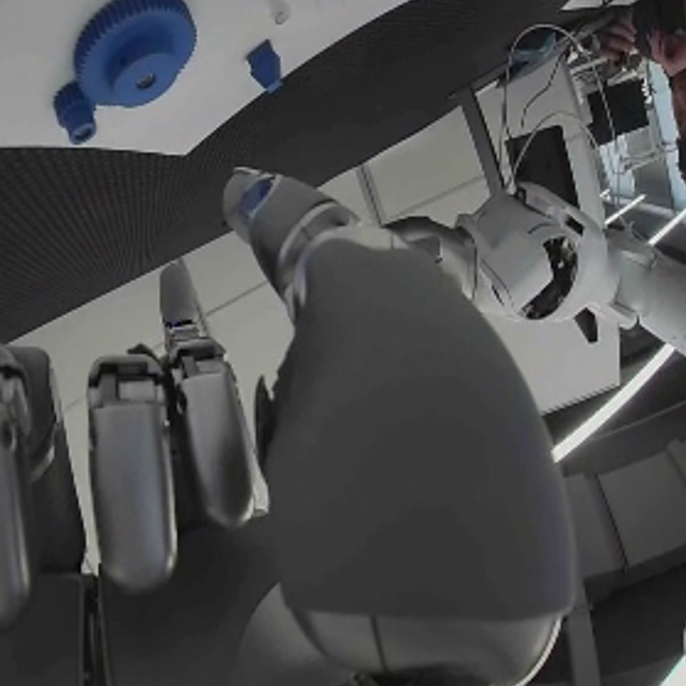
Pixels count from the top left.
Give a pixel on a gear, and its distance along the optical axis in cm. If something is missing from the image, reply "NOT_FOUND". 134,47, 10.6 centimeters
